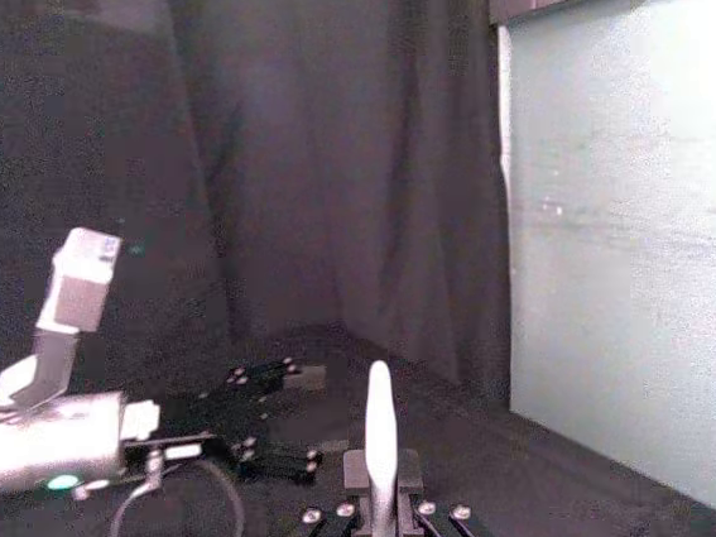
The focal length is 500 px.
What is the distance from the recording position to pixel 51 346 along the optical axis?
0.27m

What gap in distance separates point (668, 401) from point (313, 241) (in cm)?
57.5

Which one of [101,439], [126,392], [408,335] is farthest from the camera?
[408,335]

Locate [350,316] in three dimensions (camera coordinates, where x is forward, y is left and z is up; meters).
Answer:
(0.881, 0.014, -0.085)

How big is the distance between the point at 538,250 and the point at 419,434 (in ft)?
1.44

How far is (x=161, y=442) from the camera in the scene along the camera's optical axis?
328 millimetres

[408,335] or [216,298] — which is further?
[408,335]

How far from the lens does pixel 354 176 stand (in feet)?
2.67

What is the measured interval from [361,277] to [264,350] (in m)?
0.21

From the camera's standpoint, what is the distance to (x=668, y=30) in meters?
0.62

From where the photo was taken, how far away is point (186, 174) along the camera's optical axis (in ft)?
2.34

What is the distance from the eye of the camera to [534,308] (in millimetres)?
861

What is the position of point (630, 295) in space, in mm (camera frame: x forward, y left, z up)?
(718, -391, -38)

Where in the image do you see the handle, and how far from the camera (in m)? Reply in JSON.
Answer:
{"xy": [379, 449], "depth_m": 0.144}

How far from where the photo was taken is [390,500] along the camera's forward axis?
141mm

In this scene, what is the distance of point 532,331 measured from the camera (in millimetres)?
875

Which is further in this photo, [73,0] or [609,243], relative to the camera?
[609,243]

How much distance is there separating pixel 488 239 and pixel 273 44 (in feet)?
1.49
